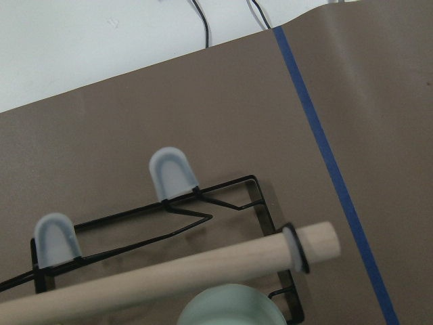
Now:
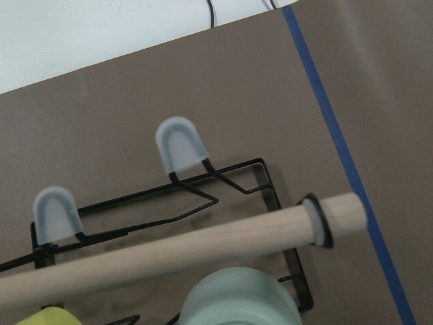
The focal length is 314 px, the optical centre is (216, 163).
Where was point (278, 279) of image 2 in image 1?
[270, 293]
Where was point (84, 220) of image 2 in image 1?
[83, 237]
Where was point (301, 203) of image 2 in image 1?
[281, 231]
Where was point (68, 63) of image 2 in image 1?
[67, 79]
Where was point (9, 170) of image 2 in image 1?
[10, 187]
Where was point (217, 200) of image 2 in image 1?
[211, 216]
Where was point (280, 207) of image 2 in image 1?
[272, 222]
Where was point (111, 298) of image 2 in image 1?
[109, 312]
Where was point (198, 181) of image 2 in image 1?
[192, 197]
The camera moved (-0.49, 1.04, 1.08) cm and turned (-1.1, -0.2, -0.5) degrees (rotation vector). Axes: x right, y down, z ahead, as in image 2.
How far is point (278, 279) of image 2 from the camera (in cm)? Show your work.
Same point in image 1: (270, 293)
Lens distortion: small
Without the rotation = (270, 293) rotated by (1.1, 0.2, 0.5) degrees = (270, 287)
Parallax in x = 270 - 278 = -8 px, too small to triangulate
Depth: about 26.9 cm
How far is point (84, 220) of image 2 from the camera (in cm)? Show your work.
Same point in image 1: (83, 237)
Lens distortion: small
Without the rotation = (83, 237) rotated by (1.1, 0.2, 0.5) degrees = (84, 229)
Parallax in y = 229 - 220 = 9 px, too small to triangulate
Depth: about 30.9 cm
